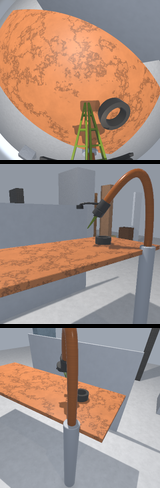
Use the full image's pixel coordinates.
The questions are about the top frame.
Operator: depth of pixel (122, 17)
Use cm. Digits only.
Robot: 27.7
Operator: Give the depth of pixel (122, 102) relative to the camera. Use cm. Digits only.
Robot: 19.0
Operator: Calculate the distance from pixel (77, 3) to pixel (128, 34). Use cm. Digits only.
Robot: 46.0
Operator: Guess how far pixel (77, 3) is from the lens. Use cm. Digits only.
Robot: 32.3
